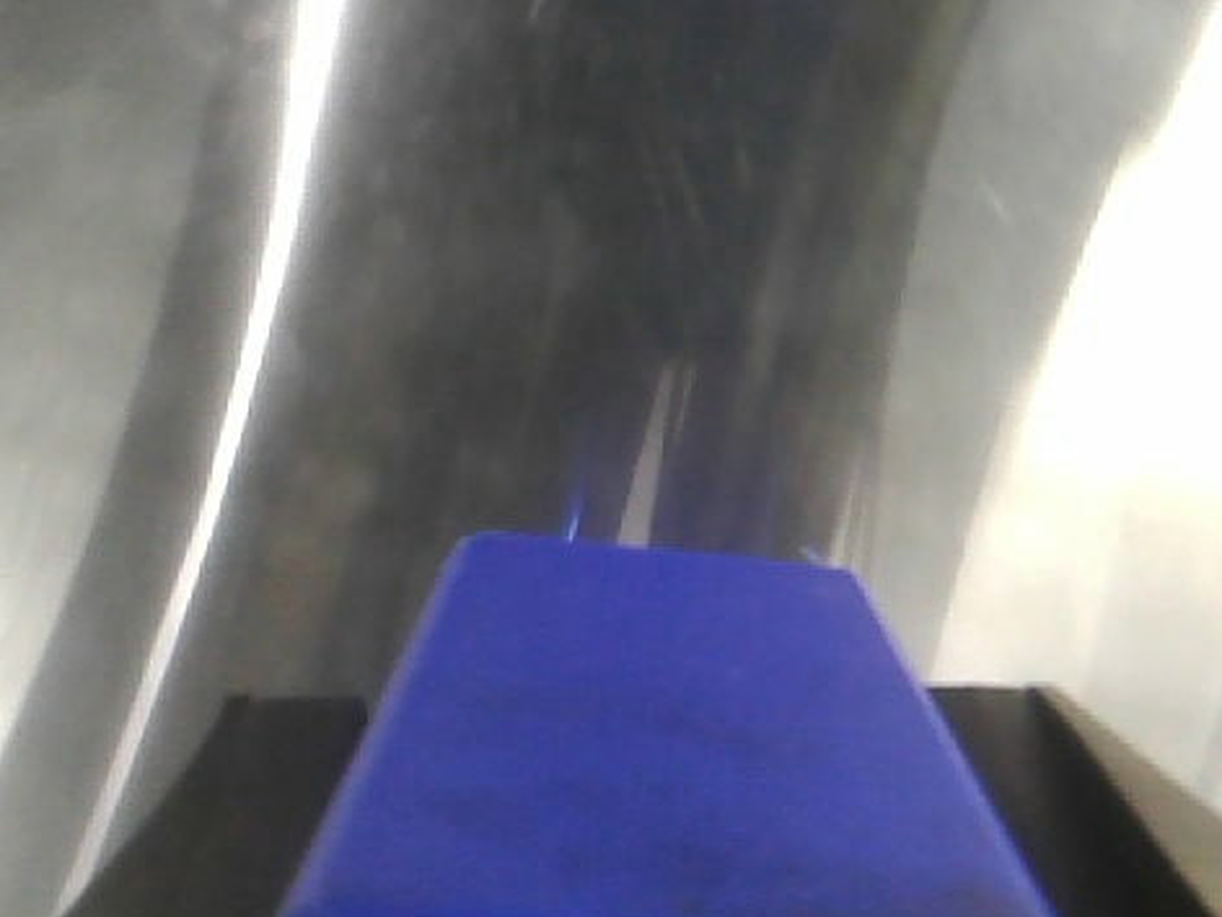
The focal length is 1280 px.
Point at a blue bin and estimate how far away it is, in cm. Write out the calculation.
Position in the image: (656, 837)
Endpoints: (327, 815), (992, 815)
Apparent size = 992 − 327 = 665 px
Physical size ≈ 3.7 cm
Distance from the camera = focal length × physical size / apparent size = 1280 × 3.7 / 665 = 7.1 cm
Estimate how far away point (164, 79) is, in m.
0.195
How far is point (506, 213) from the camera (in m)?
0.196
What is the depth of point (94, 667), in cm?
20.0
